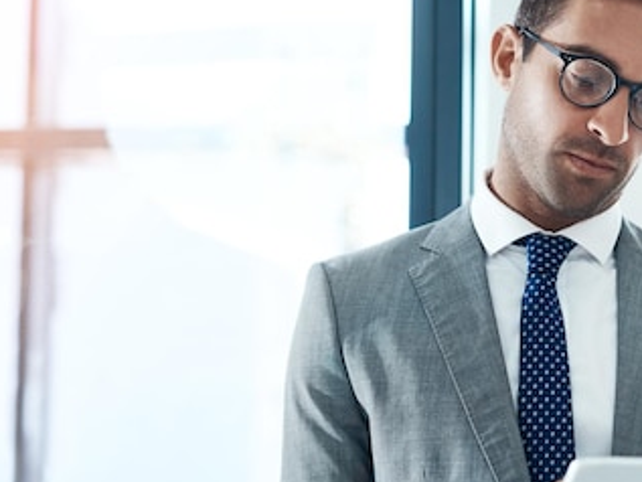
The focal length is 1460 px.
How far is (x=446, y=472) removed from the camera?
4.72 feet

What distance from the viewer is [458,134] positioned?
2.24m

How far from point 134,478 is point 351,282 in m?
0.36

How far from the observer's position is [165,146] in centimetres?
180

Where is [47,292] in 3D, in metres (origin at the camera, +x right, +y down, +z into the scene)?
(-0.28, 0.05, 1.55)

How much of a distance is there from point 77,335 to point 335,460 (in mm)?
327

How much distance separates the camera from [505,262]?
159 cm

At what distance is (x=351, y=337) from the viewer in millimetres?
1515

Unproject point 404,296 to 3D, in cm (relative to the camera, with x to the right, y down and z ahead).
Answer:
(9, 6, 155)

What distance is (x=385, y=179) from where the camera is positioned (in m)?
2.19

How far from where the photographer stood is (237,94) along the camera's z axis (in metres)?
1.93

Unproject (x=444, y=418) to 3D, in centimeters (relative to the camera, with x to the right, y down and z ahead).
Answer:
(12, 18, 146)

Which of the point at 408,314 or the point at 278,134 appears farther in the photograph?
the point at 278,134

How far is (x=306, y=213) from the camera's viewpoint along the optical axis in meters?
2.06

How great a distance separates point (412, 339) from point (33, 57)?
1.59 ft

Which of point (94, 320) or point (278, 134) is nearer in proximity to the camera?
point (94, 320)

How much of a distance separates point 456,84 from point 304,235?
0.37m

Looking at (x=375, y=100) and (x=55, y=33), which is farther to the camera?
(x=375, y=100)

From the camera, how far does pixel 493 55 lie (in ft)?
5.64

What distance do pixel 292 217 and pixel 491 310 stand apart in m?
0.57

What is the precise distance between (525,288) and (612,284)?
10 centimetres
